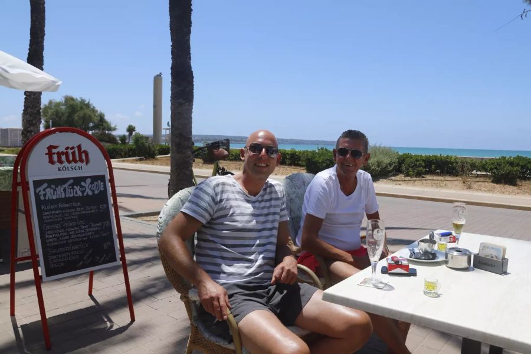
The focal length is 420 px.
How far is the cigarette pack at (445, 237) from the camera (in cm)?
310.4
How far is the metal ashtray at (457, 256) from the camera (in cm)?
240.0
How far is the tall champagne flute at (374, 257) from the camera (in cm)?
223.6
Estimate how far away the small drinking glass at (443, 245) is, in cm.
282.0
